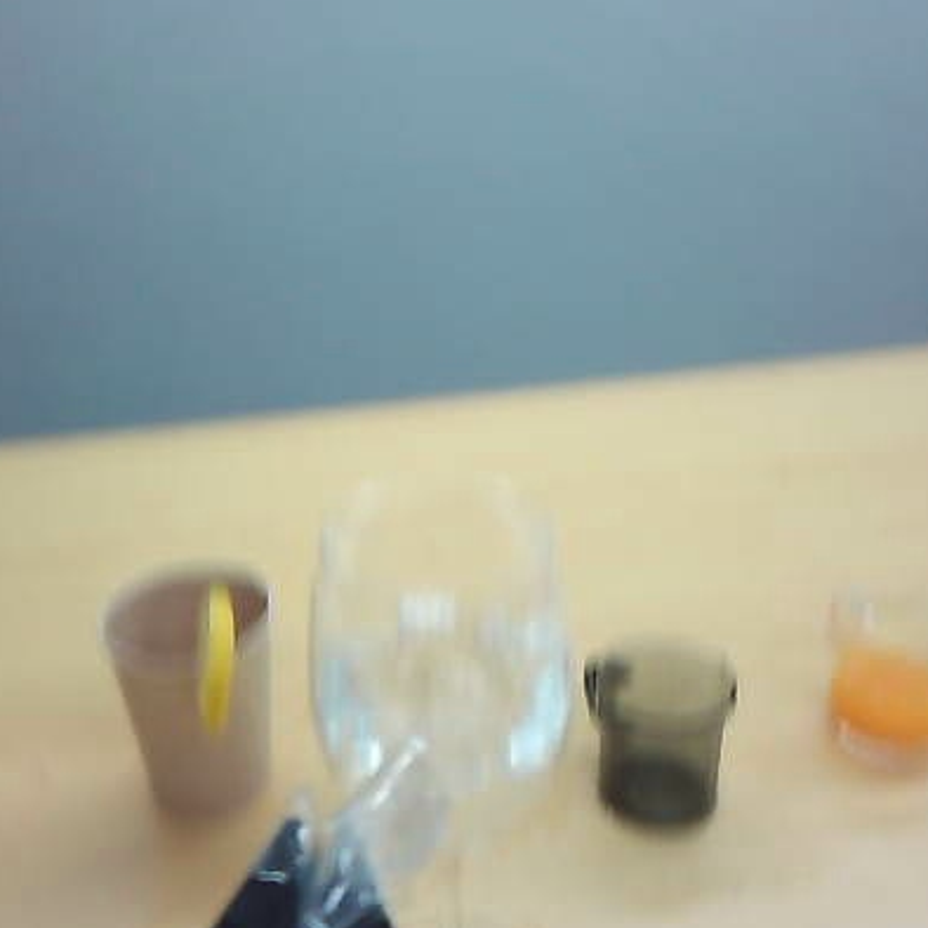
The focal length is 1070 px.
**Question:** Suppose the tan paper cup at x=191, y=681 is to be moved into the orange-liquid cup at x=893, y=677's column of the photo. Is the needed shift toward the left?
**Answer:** no

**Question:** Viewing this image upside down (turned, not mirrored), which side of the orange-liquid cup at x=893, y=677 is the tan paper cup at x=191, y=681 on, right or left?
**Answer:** right

